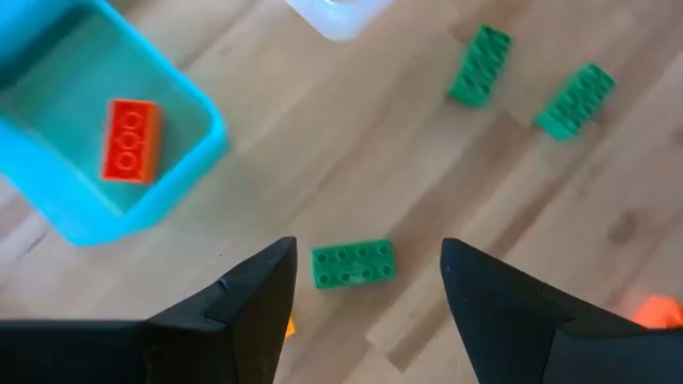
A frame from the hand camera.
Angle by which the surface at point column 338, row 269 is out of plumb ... 88 degrees
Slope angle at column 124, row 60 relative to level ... 1 degree
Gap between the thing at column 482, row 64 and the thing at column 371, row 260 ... 5.3 inches
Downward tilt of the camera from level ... 84 degrees
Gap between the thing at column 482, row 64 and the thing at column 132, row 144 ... 9.4 inches
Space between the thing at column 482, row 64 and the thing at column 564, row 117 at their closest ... 1.8 inches
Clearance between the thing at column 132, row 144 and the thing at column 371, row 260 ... 5.4 inches
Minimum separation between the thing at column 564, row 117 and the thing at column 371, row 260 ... 6.6 inches
